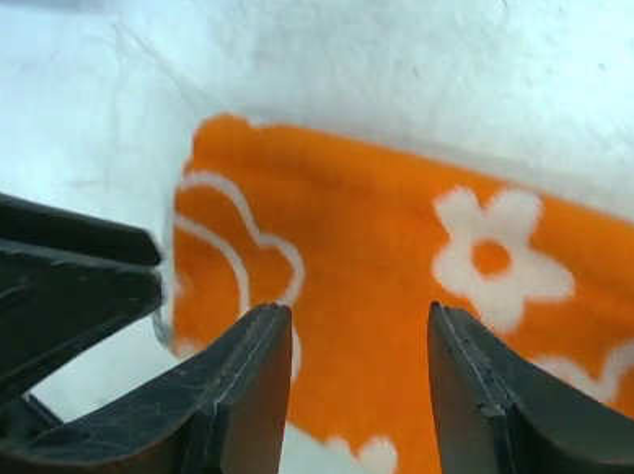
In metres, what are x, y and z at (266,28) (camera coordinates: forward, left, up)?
(0.299, 0.023, 0.097)

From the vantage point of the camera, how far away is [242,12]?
30.9 cm

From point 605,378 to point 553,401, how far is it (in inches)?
4.98

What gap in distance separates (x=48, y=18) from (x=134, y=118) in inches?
4.72

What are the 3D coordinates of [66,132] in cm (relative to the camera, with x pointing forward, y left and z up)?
(42.5, 16.2, 6.8)

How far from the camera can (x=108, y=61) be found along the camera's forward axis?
387 mm

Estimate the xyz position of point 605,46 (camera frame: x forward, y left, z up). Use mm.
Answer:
(199, -93, 62)

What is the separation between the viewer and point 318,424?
0.883 feet

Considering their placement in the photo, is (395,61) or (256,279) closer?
(395,61)

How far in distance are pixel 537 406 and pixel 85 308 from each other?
0.479 feet

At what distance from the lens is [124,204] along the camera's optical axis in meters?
0.386

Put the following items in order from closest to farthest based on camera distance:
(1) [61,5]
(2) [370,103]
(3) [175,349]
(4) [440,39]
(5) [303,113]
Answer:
(4) [440,39] → (2) [370,103] → (5) [303,113] → (3) [175,349] → (1) [61,5]

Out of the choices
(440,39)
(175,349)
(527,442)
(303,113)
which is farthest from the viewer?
(175,349)

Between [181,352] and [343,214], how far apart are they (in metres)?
0.130

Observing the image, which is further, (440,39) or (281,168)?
(281,168)

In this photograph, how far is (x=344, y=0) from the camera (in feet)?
0.881

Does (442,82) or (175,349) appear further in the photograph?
(175,349)

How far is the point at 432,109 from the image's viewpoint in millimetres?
244

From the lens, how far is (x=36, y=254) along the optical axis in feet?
0.608

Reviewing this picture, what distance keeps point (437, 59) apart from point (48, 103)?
0.982ft

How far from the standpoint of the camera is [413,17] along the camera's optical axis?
0.808ft

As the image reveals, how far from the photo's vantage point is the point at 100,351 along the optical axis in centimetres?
41.5

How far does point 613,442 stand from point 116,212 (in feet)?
1.181
